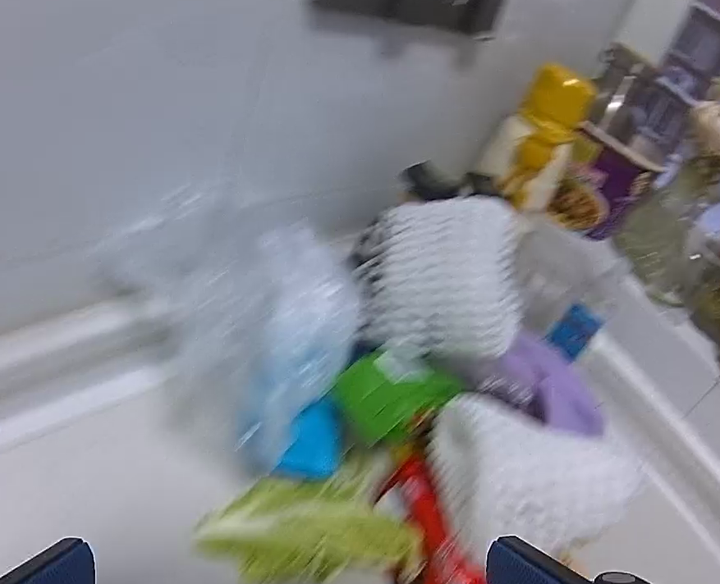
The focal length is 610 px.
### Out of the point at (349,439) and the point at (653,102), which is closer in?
The point at (349,439).

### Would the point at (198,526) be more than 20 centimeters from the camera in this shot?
Yes.

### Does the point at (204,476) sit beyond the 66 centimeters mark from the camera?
No.

